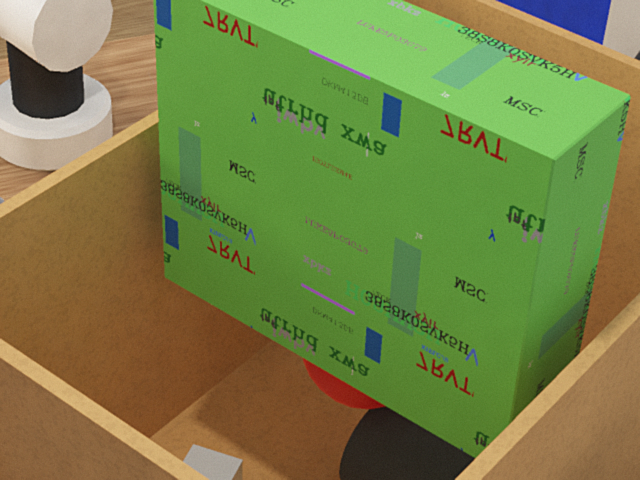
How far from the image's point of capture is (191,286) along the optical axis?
0.74 meters

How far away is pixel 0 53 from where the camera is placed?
263.2cm

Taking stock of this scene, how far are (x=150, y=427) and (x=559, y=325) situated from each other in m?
0.30

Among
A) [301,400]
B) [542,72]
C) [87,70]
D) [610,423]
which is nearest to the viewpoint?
[542,72]

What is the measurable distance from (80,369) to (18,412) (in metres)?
0.16

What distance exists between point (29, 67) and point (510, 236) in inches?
20.73

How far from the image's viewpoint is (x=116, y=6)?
2.78 m

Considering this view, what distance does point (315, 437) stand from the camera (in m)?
0.86

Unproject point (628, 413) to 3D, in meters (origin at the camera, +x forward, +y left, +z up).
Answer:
(0.684, -0.145, -0.082)

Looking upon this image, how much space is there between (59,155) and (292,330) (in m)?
0.39

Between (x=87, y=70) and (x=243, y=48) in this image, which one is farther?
(x=87, y=70)

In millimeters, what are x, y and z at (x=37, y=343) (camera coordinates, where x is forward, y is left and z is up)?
(722, 140, -51)

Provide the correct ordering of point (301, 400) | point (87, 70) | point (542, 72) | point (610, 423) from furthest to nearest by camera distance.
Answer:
point (87, 70), point (301, 400), point (610, 423), point (542, 72)

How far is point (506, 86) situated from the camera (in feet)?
1.92

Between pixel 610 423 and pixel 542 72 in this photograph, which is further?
pixel 610 423

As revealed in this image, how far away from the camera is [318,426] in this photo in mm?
863

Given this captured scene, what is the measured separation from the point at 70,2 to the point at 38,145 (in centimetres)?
11.1

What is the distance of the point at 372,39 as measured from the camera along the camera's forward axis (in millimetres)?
611

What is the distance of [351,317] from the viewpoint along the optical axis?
0.67m

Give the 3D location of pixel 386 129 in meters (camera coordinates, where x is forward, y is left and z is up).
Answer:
(0.596, -0.027, 0.045)

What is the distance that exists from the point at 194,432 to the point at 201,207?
19.9 cm

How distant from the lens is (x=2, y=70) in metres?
1.15
